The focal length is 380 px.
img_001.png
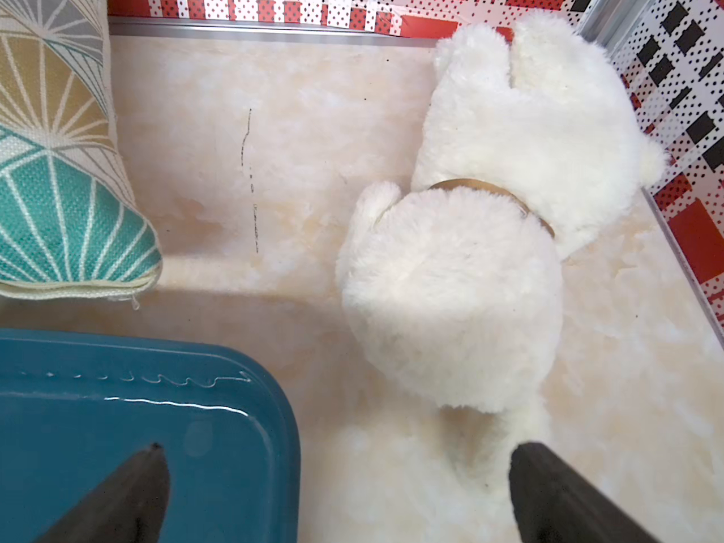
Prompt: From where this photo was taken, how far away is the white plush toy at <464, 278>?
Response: about 180 millimetres

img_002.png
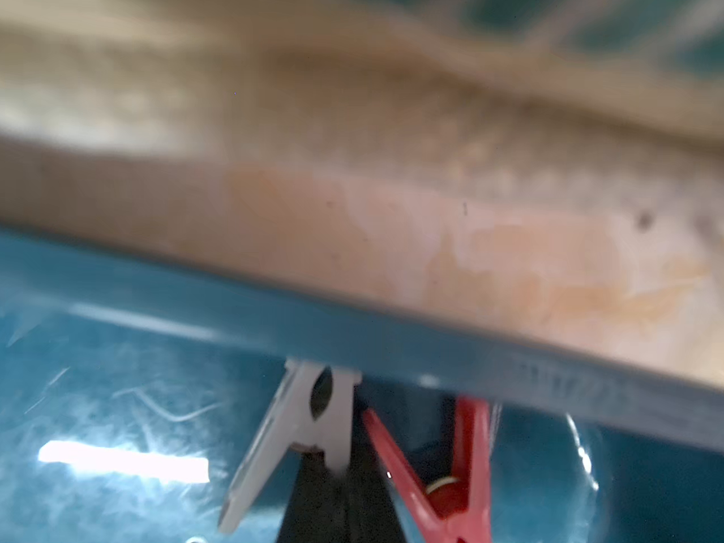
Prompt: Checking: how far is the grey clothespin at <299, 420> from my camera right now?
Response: about 88 millimetres

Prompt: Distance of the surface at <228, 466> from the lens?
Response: about 100 millimetres

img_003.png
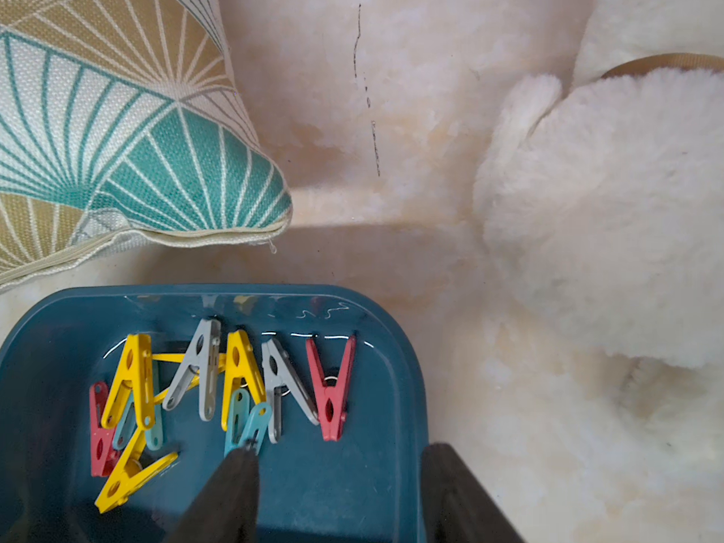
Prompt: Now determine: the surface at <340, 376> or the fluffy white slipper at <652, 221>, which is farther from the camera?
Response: the surface at <340, 376>

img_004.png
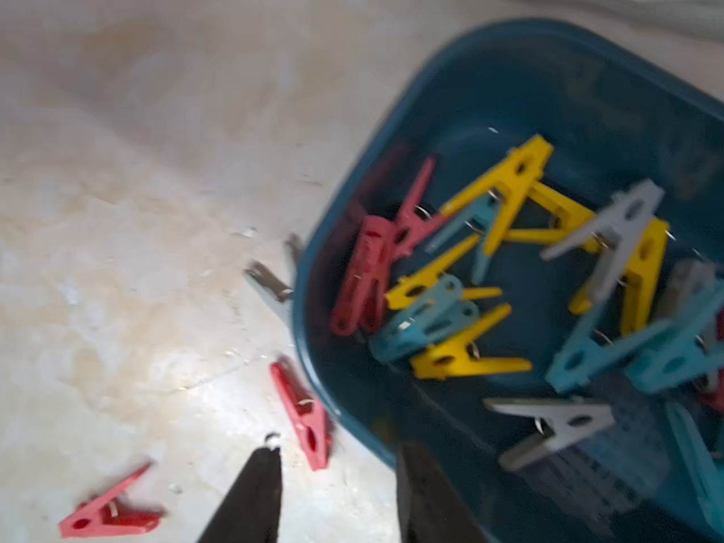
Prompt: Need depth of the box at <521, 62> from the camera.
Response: about 165 millimetres

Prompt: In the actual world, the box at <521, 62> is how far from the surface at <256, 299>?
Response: about 169 millimetres

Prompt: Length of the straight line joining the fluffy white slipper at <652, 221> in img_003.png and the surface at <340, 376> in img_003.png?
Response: about 163 millimetres

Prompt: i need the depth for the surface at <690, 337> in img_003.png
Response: about 147 millimetres

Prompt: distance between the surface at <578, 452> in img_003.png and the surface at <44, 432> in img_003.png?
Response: about 320 millimetres

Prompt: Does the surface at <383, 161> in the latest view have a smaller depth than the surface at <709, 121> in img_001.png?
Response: yes

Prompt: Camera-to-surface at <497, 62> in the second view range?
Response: about 101 millimetres

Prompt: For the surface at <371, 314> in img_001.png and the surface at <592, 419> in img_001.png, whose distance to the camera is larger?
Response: the surface at <592, 419> in img_001.png

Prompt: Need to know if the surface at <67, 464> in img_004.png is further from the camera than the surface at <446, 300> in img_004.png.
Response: yes

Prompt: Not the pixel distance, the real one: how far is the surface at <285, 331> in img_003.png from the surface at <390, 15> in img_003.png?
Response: about 247 millimetres

